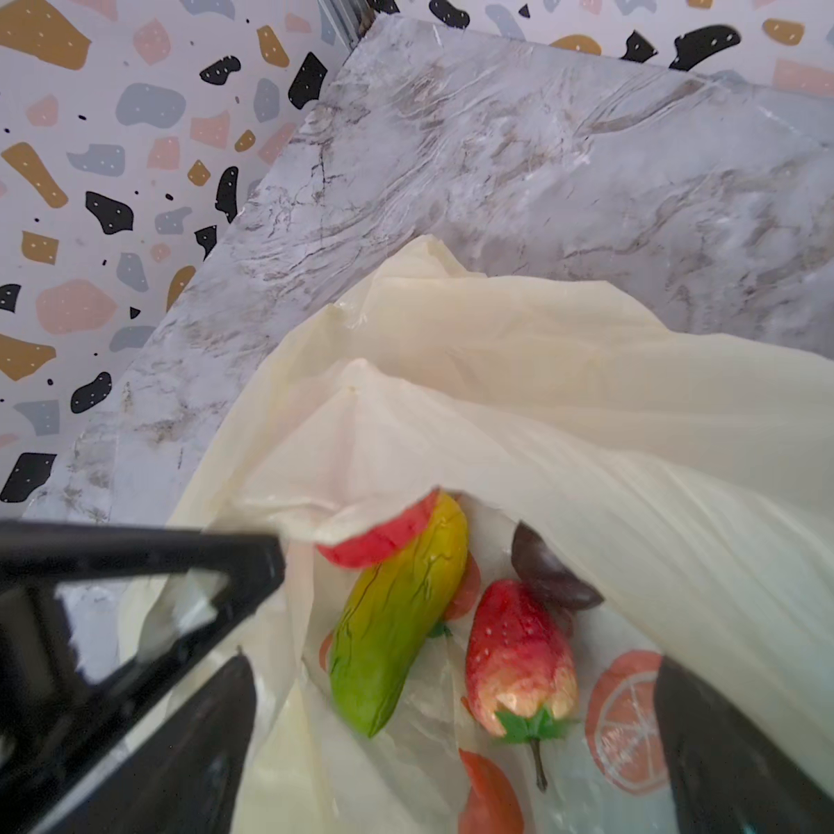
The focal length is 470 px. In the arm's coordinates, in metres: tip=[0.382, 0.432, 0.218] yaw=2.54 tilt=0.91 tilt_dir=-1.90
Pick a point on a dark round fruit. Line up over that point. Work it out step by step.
Dark round fruit: at (550, 577)
Where the gripper would land: (555, 644)
Error right in the picture ≈ 0.001 m
Error up in the picture ≈ 0.029 m
Picture right, in the arm's axes = (cos(yaw), sin(yaw)) = (cos(2.54), sin(2.54)) = (-0.824, 0.566)
Picture up, in the arm's axes = (-sin(yaw), cos(yaw)) = (-0.566, -0.824)
Move = error right * picture right + error up * picture up = 0.001 * (-0.824, 0.566) + 0.029 * (-0.566, -0.824) = (-0.017, -0.023) m
Goal = tip + move = (0.382, 0.432) + (-0.017, -0.023) = (0.365, 0.409) m
Length of the move = sqrt((-0.017)^2 + (-0.023)^2) = 0.029 m
Lined up before the move (within 0.02 m)? 0.029 >= 0.02, so no
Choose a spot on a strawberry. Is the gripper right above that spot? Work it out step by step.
Strawberry: at (517, 650)
Where the gripper would land: (555, 644)
Error right in the picture ≈ -0.017 m
Error up in the picture ≈ -0.003 m
Picture right, in the arm's axes = (cos(yaw), sin(yaw)) = (cos(2.54), sin(2.54)) = (-0.824, 0.566)
Picture up, in the arm's axes = (-sin(yaw), cos(yaw)) = (-0.566, -0.824)
Move = error right * picture right + error up * picture up = -0.017 * (-0.824, 0.566) + (-0.003) * (-0.566, -0.824) = (0.016, -0.007) m
Goal = tip + move = (0.382, 0.432) + (0.016, -0.007) = (0.398, 0.425) m
Length of the move = sqrt(0.016^2 + (-0.007)^2) = 0.017 m
Lined up (within 0.02 m)? 0.017 < 0.02, so yes
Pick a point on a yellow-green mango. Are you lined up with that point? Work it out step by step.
Yellow-green mango: at (399, 620)
Where the gripper would land: (555, 644)
Error right in the picture ≈ -0.082 m
Error up in the picture ≈ 0.009 m
Picture right, in the arm's axes = (cos(yaw), sin(yaw)) = (cos(2.54), sin(2.54)) = (-0.824, 0.566)
Picture up, in the arm's axes = (-sin(yaw), cos(yaw)) = (-0.566, -0.824)
Move = error right * picture right + error up * picture up = -0.082 * (-0.824, 0.566) + 0.009 * (-0.566, -0.824) = (0.062, -0.054) m
Goal = tip + move = (0.382, 0.432) + (0.062, -0.054) = (0.444, 0.378) m
Length of the move = sqrt(0.062^2 + (-0.054)^2) = 0.082 m
Lined up (within 0.02 m)? 0.082 >= 0.02, so no
